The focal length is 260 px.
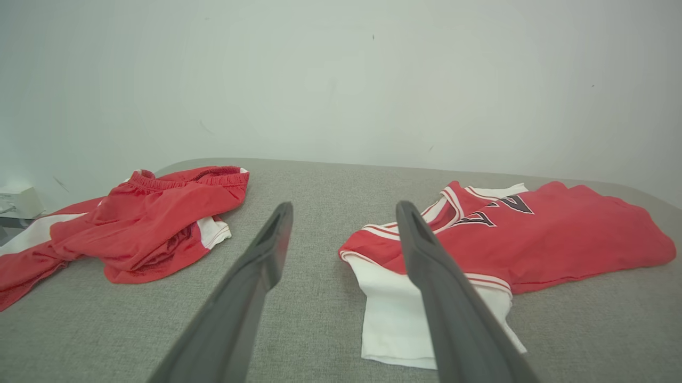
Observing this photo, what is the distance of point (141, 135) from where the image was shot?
2.235 feet

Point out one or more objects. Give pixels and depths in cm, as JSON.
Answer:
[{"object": "garment", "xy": [533, 239], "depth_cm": 28.7}]

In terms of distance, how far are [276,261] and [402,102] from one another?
646mm

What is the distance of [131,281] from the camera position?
0.242 meters

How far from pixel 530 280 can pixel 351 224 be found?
0.203 metres

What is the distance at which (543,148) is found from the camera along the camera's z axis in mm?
700

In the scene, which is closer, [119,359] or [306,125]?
[119,359]

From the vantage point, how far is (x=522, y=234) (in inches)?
11.63

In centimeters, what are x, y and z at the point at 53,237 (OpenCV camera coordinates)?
(-30.0, 3.7, 25.4)

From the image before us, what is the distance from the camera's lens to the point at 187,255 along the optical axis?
265 mm

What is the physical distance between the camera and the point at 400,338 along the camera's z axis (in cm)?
21.6

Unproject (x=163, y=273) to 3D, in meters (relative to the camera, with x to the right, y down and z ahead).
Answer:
(-0.175, 0.070, 0.250)

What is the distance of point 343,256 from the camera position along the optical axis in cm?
23.9

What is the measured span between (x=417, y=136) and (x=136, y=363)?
68.4 cm

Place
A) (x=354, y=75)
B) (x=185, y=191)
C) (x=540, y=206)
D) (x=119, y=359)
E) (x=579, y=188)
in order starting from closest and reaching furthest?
(x=119, y=359) → (x=185, y=191) → (x=540, y=206) → (x=579, y=188) → (x=354, y=75)

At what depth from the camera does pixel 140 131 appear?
2.218 ft

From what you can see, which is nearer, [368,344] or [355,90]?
[368,344]

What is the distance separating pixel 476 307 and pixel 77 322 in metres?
0.310
